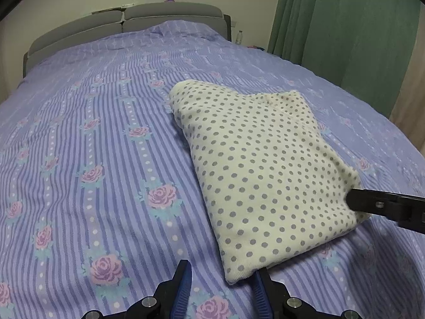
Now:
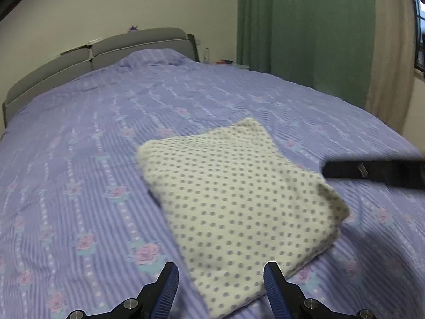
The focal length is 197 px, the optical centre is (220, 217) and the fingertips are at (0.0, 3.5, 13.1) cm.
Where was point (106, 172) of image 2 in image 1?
[129, 113]
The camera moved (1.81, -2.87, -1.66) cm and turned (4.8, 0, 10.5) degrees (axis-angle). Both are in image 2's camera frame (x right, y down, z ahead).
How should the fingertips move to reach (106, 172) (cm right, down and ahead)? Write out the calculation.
Same point in image 1: (129, 113)
Lens distortion: too large to triangulate
Depth ~ 22.0 cm
Right of the camera ~ -14.8 cm
Down from the camera ~ -5.8 cm
From the fingertips = (right, down, depth) - fingertips = (-14.8, -5.8, 22.0) - (0.0, 3.5, 13.1) = (-14.8, -9.3, 8.9) cm
Would closing now pinch that exact spot? no
